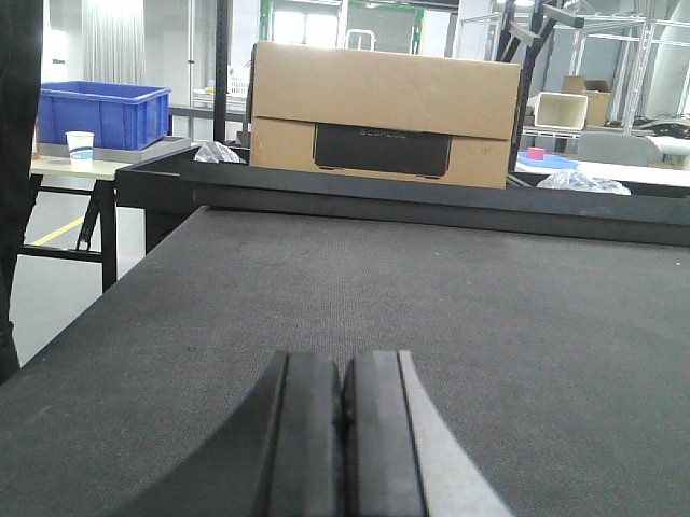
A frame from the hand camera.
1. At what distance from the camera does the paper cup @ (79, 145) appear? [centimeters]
136.0 cm
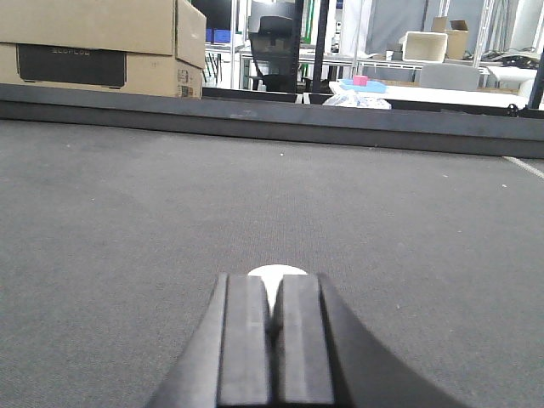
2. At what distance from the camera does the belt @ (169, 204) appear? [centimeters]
58.3 cm
